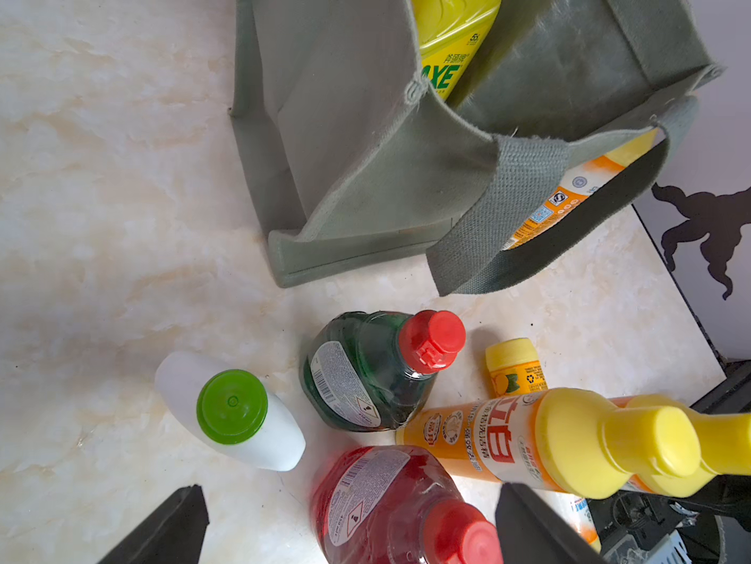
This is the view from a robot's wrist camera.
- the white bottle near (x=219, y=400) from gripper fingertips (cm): 7.1
